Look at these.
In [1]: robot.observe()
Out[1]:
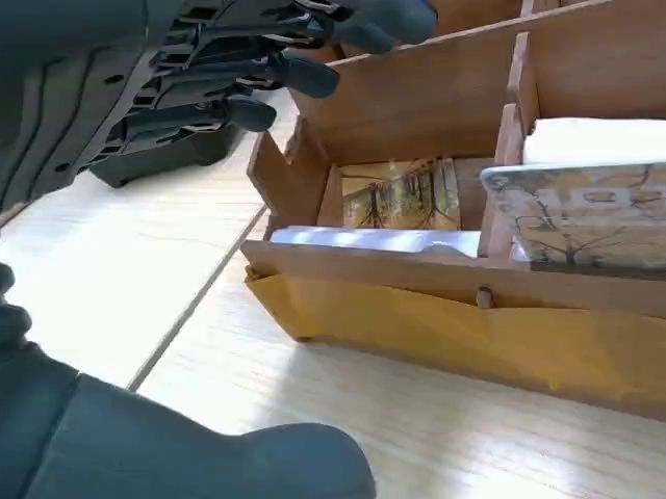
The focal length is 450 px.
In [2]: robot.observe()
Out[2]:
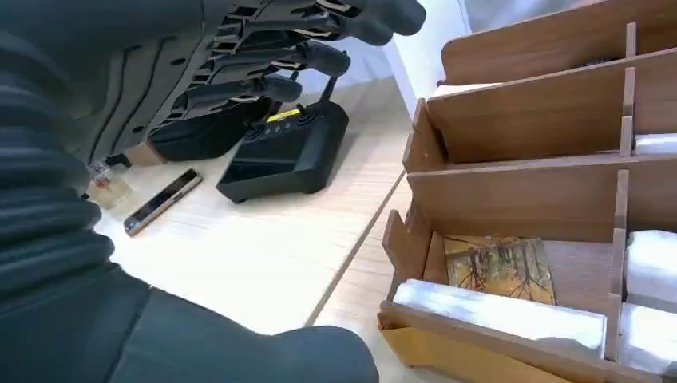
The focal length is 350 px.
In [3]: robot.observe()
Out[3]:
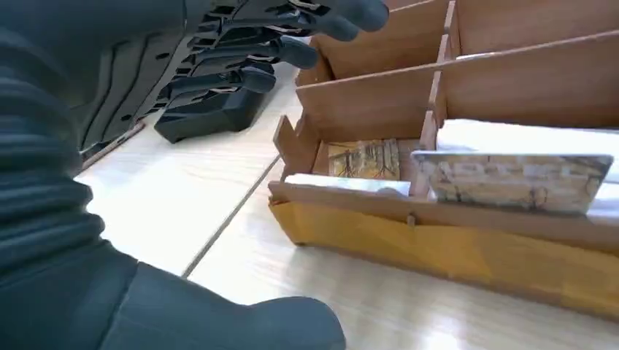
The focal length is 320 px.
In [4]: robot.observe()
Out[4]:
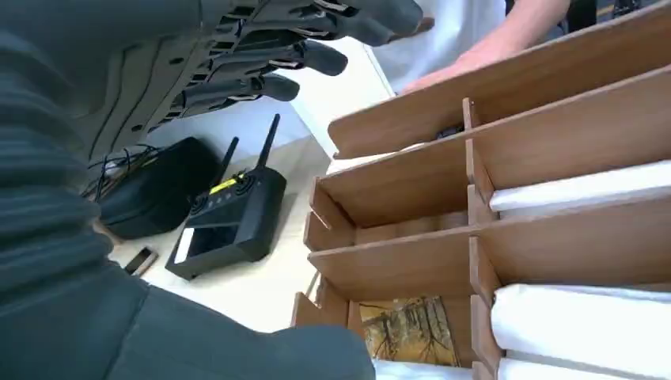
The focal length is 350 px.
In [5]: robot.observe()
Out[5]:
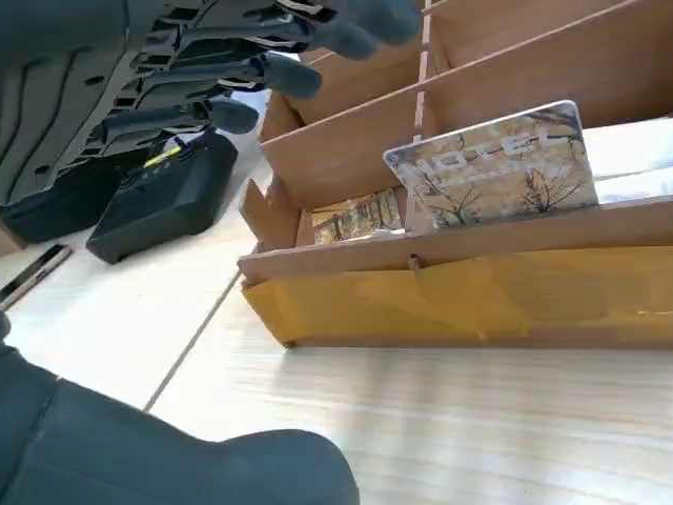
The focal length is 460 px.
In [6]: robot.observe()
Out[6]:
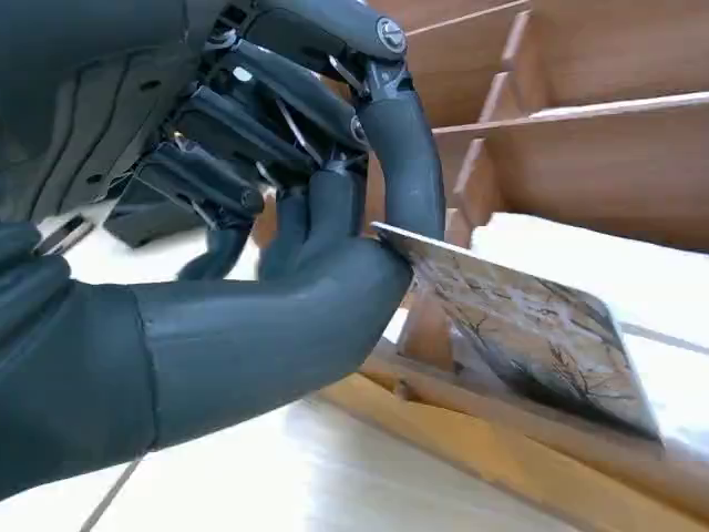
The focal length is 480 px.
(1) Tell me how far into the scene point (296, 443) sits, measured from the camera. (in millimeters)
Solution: 219
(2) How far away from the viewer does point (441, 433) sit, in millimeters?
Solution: 190
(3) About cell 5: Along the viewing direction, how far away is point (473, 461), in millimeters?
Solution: 169
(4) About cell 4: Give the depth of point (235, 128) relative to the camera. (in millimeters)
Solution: 699
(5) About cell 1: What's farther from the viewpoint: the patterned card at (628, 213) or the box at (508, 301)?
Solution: box
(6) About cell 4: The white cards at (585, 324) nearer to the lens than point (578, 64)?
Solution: yep
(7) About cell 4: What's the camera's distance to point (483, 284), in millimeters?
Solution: 142
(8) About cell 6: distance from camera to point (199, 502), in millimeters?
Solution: 217
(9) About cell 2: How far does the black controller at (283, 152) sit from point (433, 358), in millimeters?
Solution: 315
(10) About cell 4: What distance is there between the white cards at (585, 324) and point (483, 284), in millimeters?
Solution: 37
